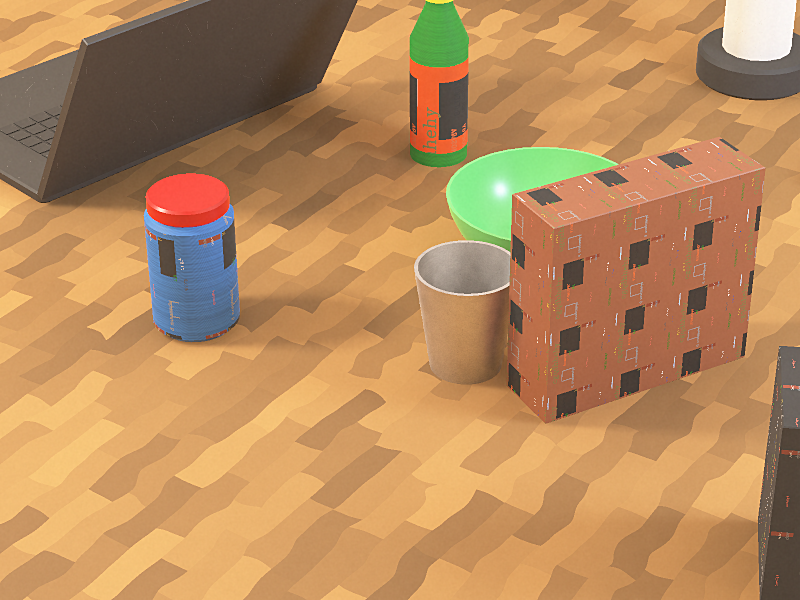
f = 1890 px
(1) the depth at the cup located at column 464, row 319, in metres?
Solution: approximately 1.50 m
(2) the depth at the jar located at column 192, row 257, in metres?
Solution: approximately 1.55 m
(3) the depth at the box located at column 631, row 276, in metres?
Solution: approximately 1.46 m
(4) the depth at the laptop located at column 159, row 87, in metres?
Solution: approximately 1.77 m
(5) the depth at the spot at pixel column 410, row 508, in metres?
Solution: approximately 1.41 m
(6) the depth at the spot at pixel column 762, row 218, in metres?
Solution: approximately 1.77 m
